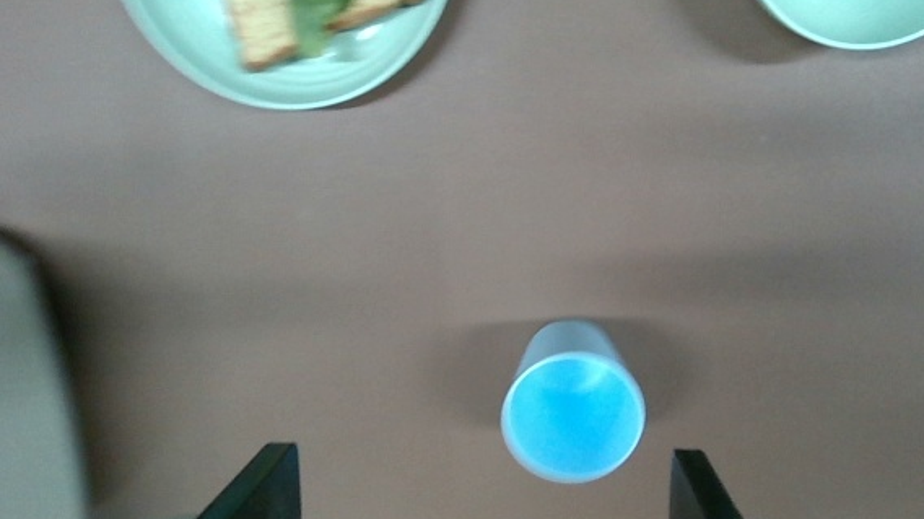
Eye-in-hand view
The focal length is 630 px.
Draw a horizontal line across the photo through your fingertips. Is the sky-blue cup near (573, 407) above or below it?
Above.
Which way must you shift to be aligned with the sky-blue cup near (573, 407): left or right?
Right.
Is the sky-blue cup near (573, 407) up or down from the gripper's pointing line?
Down.
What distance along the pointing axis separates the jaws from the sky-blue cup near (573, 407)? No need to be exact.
0.25 m.
